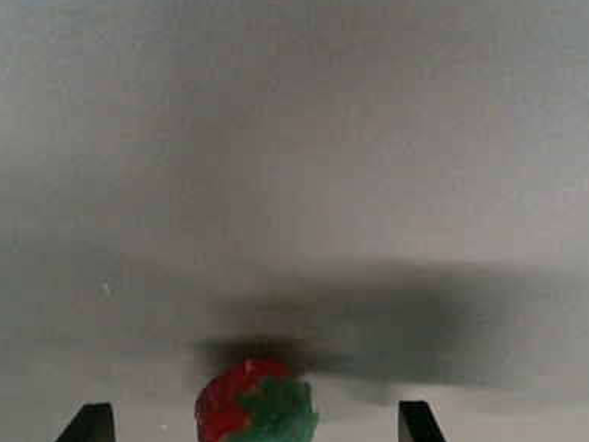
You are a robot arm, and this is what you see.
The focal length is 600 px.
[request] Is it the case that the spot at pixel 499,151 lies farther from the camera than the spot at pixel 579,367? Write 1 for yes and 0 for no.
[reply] 0
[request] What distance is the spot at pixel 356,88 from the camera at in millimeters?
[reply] 119 millimeters
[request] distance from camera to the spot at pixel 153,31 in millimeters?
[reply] 118 millimeters
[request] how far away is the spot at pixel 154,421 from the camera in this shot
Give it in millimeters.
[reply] 194 millimeters
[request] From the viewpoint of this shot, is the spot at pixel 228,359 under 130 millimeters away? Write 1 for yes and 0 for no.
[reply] 0
